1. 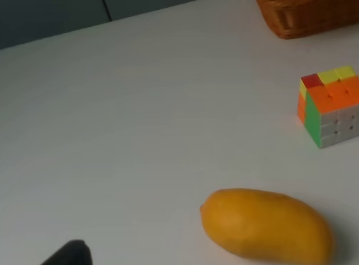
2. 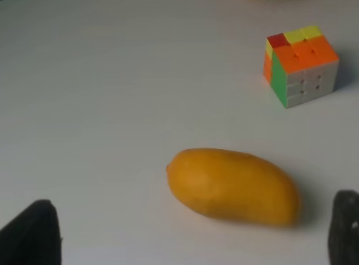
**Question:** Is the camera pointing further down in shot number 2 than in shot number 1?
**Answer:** yes

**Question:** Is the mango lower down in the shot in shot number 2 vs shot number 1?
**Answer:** no

